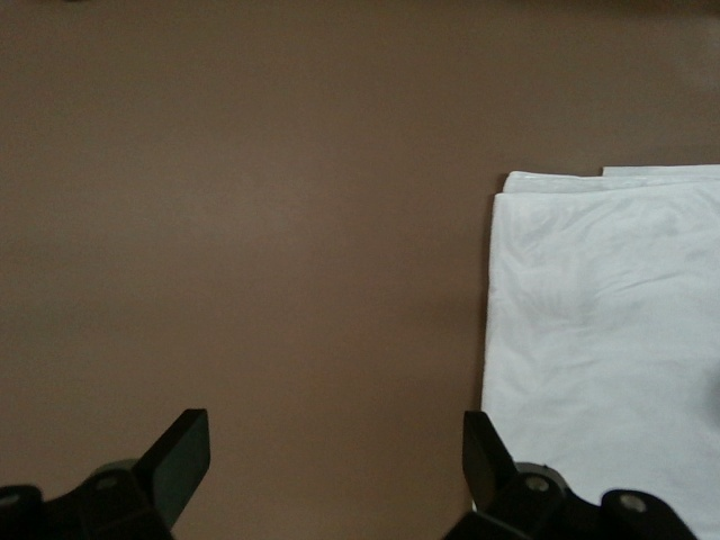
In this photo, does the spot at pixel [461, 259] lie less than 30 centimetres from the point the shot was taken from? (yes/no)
No.
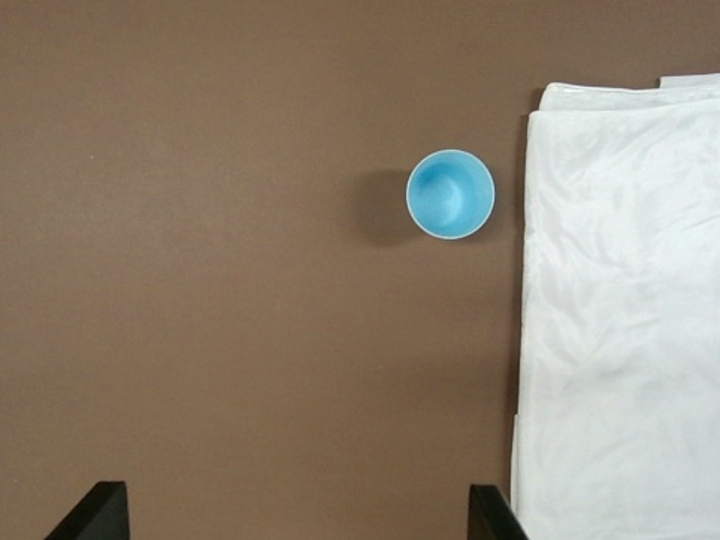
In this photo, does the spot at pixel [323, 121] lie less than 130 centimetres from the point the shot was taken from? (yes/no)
Yes.
